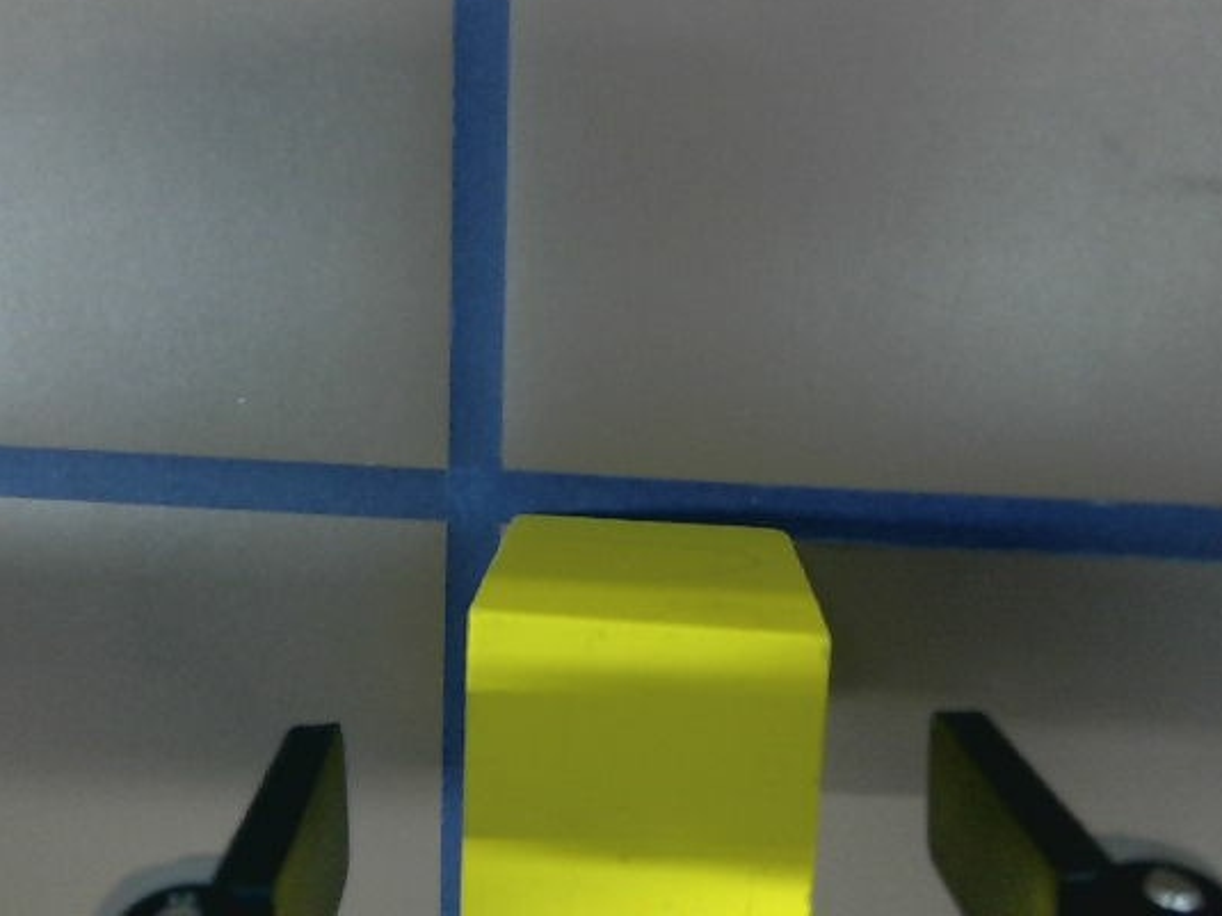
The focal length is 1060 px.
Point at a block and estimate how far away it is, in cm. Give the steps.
Location: (647, 659)
Endpoints: (469, 715), (823, 724)
Span in the image = sqrt((823 - 469)^2 + (724 - 715)^2) = 354 px
Actual span ≈ 4.8 cm
Depth = focal length * actual span / span in the image = 1060 * 4.8 / 354 = 14.4 cm
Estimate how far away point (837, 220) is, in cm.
18.4
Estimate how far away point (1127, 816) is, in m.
0.192
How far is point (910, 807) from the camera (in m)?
0.195
